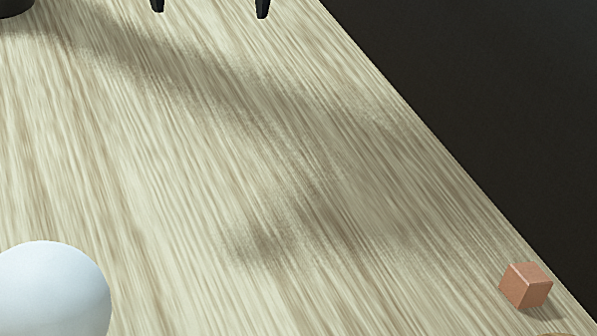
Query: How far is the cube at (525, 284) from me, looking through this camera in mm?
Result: About 582 millimetres
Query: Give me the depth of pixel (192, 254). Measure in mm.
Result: About 553 millimetres
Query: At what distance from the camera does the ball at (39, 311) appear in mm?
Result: About 403 millimetres
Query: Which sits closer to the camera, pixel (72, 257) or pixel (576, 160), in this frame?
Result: Pixel (72, 257)
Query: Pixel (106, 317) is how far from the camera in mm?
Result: About 429 millimetres
